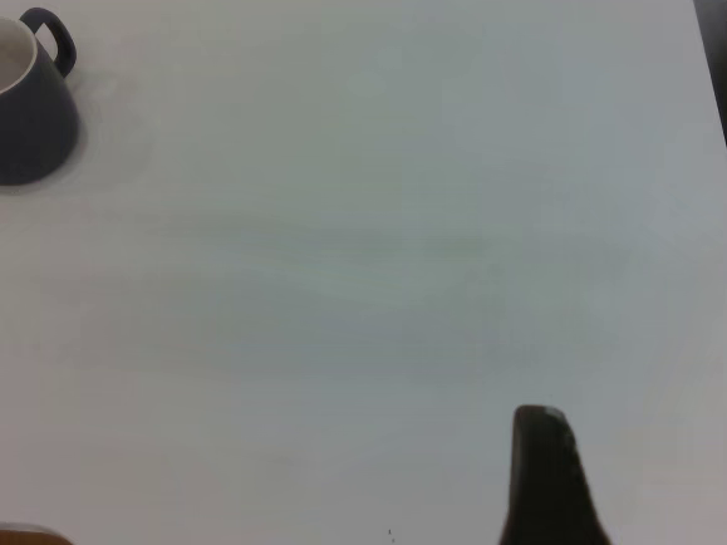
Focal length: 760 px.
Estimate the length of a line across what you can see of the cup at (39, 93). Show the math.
Physical size ≈ 12.1 cm
Endpoints: (39, 8), (39, 178)
Apparent size = 178 − 8 = 170 px
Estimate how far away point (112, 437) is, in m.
0.45
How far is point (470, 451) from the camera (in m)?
0.45
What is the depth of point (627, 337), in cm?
49.0
